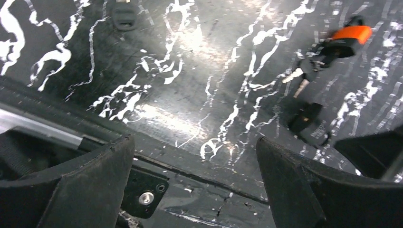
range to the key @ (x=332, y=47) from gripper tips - 27cm
